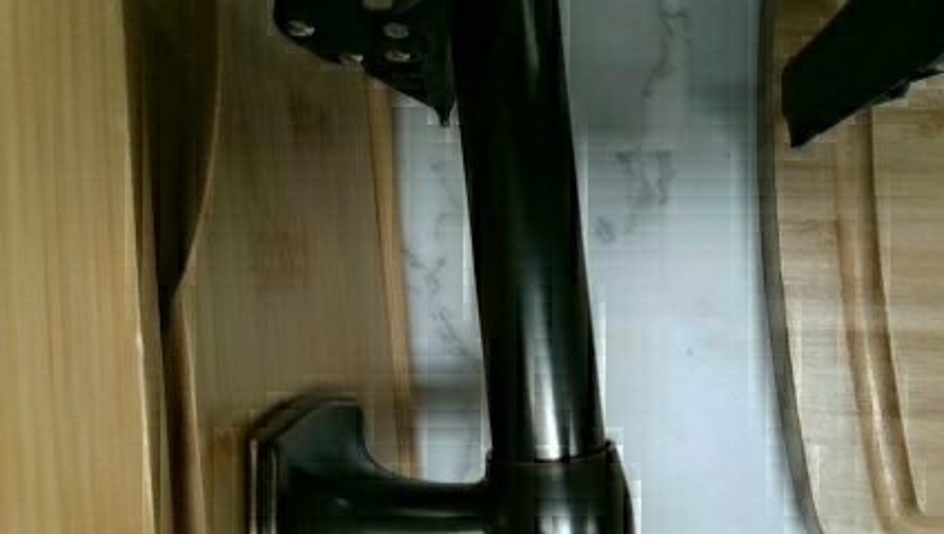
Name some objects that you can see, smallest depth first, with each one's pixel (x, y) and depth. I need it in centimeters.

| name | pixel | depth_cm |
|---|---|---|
| light wooden board | [83, 443] | 9.3 |
| wooden cutting board | [199, 225] | 10.9 |
| light wooden board | [290, 285] | 14.0 |
| wooden cutting board | [853, 216] | 18.4 |

